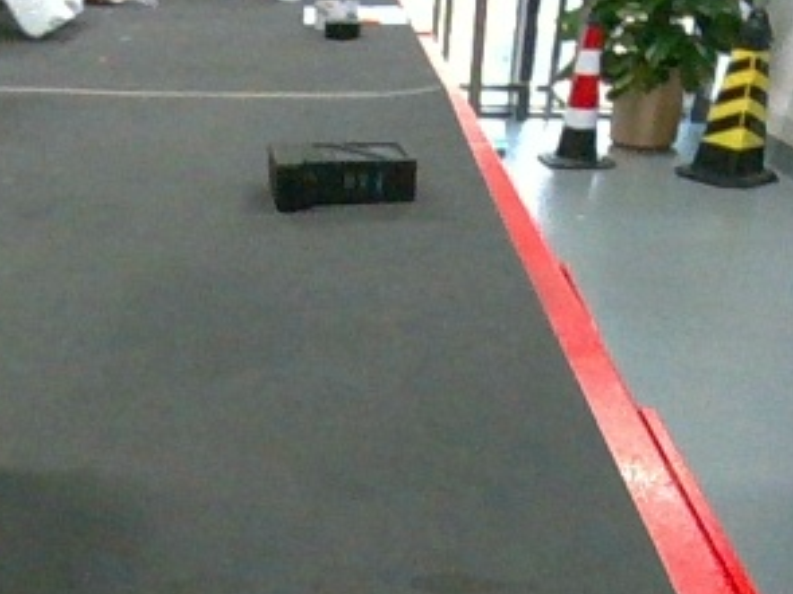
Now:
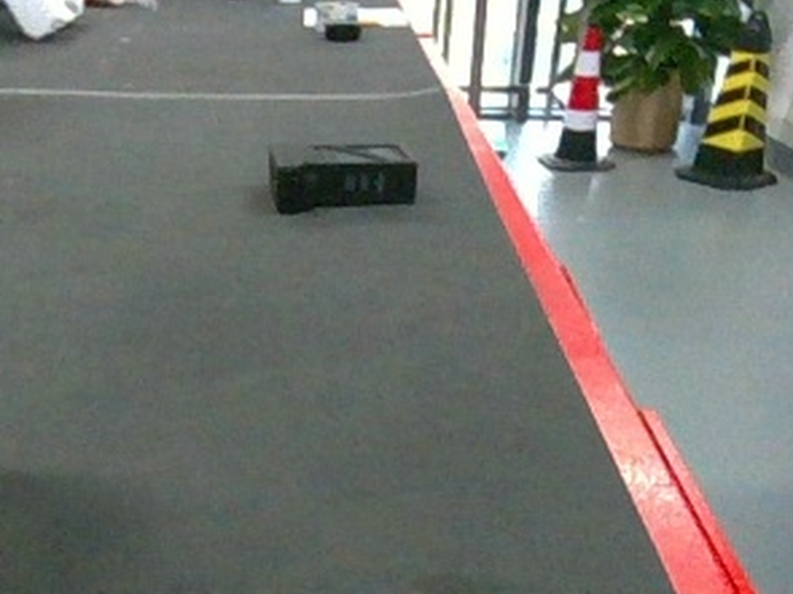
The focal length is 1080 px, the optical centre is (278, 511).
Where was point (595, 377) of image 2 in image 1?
[594, 376]
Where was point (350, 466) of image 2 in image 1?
[350, 464]
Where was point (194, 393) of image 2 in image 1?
[193, 391]
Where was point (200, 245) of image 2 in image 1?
[199, 243]
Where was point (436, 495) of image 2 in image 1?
[436, 493]
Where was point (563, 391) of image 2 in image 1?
[562, 388]
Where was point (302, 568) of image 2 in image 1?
[301, 566]
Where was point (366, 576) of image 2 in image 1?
[366, 574]
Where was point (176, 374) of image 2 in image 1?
[175, 373]
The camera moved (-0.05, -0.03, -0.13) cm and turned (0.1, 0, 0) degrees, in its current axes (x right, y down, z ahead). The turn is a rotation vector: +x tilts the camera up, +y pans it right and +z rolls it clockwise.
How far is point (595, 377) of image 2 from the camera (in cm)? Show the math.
Match in image 1: (594, 376)
Lens distortion: small
Corrected for the turn = (594, 376) rotated by (-0.1, 0, 0) degrees = (594, 378)
Shift in x = 594 - 595 = -1 px, too small to triangulate
Depth ≈ 69.6 cm
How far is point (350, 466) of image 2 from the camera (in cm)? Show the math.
Match in image 1: (350, 464)
Lens distortion: small
Corrected for the turn = (350, 464) rotated by (-0.1, 0, 0) degrees = (350, 466)
Shift in x = 350 - 350 = 0 px, too small to triangulate
Depth ≈ 59.2 cm
